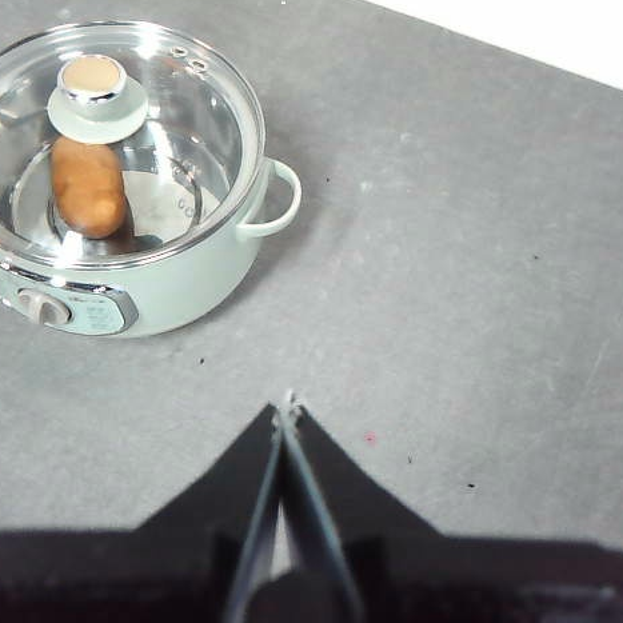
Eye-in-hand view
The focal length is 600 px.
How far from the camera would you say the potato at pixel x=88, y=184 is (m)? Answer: It's roughly 0.46 m from the lens.
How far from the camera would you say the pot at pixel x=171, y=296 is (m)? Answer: It's roughly 0.46 m from the lens.
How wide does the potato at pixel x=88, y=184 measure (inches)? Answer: Somewhere near 2 in.
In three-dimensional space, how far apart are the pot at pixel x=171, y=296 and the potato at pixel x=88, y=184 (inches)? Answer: Approximately 4 in.
